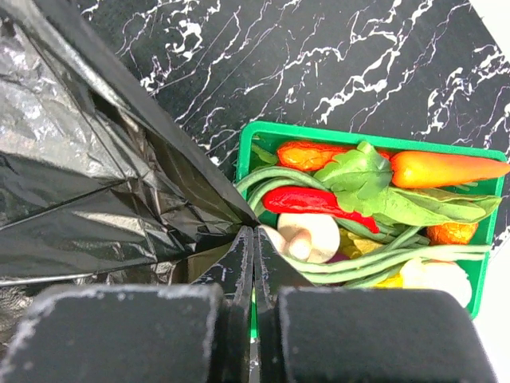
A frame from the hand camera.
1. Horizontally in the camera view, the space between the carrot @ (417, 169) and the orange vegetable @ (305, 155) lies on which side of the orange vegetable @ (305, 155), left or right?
right
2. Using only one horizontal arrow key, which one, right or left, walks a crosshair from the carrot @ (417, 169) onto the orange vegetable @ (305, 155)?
left
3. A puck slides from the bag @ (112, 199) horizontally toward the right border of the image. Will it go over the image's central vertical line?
yes
